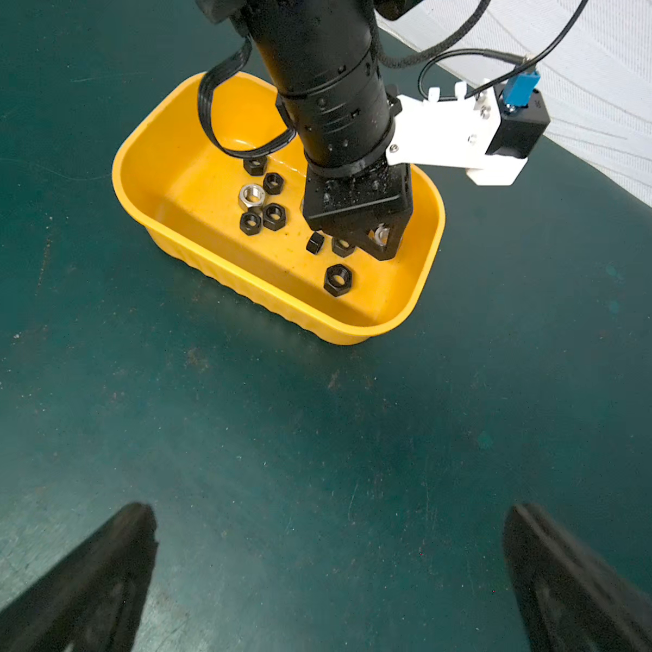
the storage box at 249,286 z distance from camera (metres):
0.282
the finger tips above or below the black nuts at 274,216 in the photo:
below
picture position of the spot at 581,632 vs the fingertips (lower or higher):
lower
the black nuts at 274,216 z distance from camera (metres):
0.358
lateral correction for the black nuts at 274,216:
left
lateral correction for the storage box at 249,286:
left
